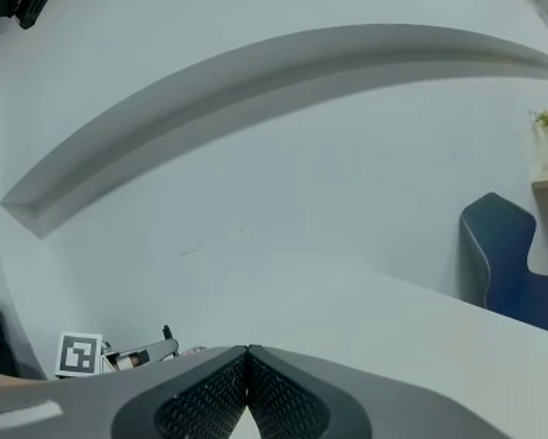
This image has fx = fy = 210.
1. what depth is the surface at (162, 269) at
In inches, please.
22.9 inches.
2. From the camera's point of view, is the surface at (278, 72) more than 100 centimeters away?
No.
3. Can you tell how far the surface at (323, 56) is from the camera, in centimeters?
62.4 centimeters.
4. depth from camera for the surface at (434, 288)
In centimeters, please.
63.2 centimeters.
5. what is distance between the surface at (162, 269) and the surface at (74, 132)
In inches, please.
19.0 inches.
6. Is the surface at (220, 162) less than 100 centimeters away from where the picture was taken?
Yes.
